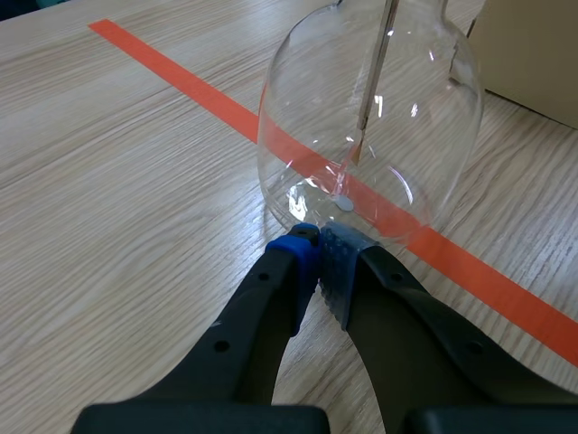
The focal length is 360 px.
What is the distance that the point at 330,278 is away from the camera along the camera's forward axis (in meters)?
0.121

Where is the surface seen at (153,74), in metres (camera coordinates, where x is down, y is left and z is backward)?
(-0.114, 0.104, -0.267)

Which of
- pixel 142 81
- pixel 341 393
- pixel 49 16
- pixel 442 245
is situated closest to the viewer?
pixel 341 393

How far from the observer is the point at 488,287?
166mm

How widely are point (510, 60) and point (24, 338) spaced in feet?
1.045

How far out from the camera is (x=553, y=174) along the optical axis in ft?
0.692

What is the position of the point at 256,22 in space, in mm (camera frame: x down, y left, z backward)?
(-184, 33, -320)

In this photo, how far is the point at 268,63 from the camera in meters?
0.278

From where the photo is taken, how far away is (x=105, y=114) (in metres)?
0.238

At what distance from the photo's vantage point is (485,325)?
15.4cm

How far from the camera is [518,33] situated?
0.743ft

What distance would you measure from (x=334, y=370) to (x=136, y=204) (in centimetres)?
13.3

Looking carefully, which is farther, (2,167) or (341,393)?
(2,167)

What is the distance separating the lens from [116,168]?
208 mm

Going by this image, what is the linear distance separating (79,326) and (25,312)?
0.027 m

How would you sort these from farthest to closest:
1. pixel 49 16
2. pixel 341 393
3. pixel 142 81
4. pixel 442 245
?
pixel 49 16 > pixel 142 81 > pixel 442 245 > pixel 341 393

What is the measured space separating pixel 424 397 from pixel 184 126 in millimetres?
211

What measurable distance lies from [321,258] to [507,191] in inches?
5.50

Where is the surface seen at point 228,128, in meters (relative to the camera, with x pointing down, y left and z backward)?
(-0.062, 0.041, -0.230)

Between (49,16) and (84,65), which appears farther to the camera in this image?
(49,16)

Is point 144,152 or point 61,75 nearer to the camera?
point 144,152

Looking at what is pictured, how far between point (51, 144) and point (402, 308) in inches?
9.24

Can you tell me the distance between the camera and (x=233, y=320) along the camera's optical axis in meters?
0.075
